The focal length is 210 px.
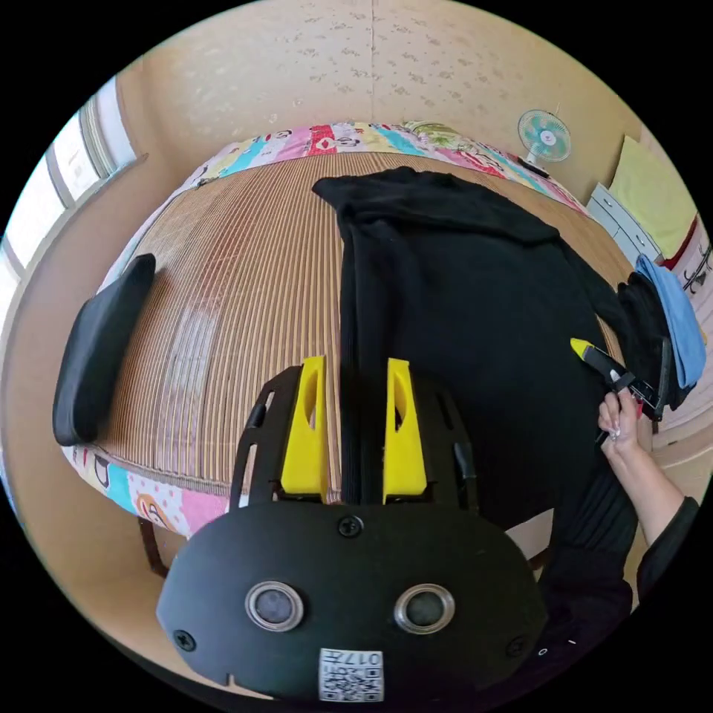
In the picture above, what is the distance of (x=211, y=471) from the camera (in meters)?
0.17

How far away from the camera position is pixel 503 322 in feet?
0.75

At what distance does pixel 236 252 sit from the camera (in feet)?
0.95

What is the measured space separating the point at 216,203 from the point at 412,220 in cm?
50.8

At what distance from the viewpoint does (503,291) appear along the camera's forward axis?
0.25m

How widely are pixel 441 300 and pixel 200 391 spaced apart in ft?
1.01

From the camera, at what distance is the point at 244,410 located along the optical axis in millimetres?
192

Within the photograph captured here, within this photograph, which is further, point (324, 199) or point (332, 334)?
point (324, 199)

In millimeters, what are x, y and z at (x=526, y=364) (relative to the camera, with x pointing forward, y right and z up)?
(204, 199, -1)

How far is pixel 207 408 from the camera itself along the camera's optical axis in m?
0.19

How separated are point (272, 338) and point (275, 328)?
1.3cm

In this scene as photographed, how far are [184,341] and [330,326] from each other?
207 millimetres

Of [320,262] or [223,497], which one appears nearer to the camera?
[223,497]

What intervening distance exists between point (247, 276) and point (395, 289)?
215mm

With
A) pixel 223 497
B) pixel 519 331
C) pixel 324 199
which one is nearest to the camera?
pixel 223 497

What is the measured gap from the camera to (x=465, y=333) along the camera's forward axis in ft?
0.72

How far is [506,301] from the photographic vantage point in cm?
24.1

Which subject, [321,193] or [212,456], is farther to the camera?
[321,193]

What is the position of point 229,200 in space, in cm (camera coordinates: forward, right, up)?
(37.4, -33.8, 42.0)

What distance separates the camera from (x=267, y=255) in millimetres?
283

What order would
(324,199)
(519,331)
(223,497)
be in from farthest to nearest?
(324,199) → (519,331) → (223,497)

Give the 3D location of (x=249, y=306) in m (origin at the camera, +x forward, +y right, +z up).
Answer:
(0.246, -0.146, 0.075)

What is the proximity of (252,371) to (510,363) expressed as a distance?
292mm
